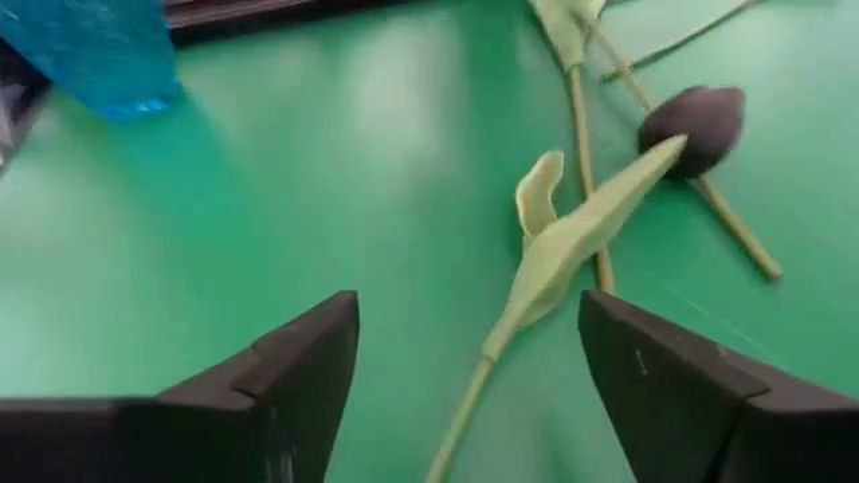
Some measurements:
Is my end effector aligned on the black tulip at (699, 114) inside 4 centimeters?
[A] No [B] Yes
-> A
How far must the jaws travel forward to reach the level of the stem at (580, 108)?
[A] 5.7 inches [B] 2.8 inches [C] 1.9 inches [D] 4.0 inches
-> A
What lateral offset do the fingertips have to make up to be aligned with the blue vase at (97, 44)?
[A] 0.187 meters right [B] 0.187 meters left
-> B
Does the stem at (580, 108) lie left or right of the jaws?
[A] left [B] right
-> B
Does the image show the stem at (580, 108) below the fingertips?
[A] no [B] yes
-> A
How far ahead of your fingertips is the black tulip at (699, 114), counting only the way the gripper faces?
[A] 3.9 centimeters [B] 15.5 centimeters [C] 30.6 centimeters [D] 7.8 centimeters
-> D
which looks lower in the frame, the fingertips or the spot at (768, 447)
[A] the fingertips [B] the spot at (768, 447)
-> B
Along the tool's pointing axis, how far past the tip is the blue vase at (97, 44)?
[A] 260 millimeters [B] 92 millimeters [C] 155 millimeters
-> C
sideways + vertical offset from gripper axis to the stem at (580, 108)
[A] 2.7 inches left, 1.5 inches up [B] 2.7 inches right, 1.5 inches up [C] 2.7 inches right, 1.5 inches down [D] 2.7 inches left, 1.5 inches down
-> B
